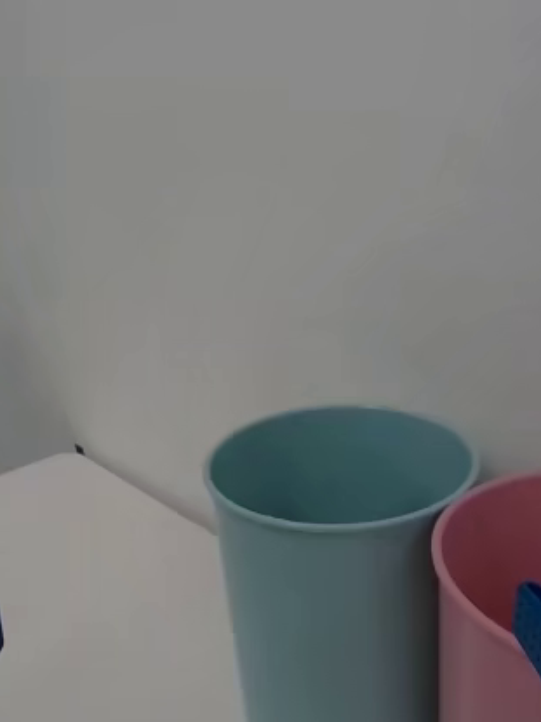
Q1. For this image, determine the depth of the light blue bin @ (340, 604). In mm, please.
A1. roughly 355 millimeters

Q2. In the actual world, the point at (160, 314) is how far from the light blue bin @ (340, 604)? In mm, please.
A2. roughly 430 millimeters

Q3. So how far away from us is the point at (289, 157) in this picture? In mm, please.
A3. roughly 517 millimeters

Q4. how far away is the point at (60, 621) from the camera in this shot
In mm, please.
A4. roughly 619 millimeters

Q5. The point at (160, 314) vs the point at (383, 439), which is nearer the lens?
A5. the point at (383, 439)

Q6. camera to the point at (213, 354) distance pls
In mm, please.
A6. roughly 661 millimeters

